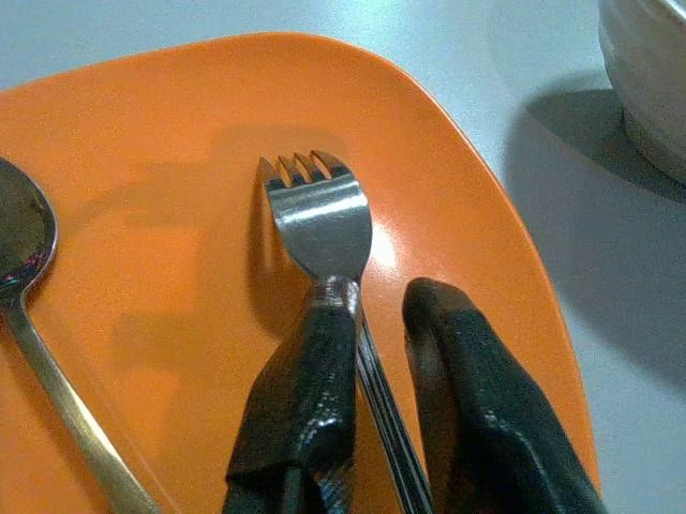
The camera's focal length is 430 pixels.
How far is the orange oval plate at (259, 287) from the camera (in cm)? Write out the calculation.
Real size ≈ 14.0 cm
Endpoints: (38, 329), (528, 238)
Apparent size = √((528 − 38)² + (329 − 238)²) = 498 px
Depth = focal length × real size ÷ apparent size = 430 × 14.0 ÷ 498 = 12.1 cm
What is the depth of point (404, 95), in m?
0.15
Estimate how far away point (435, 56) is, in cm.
17.7
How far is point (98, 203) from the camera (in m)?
0.13
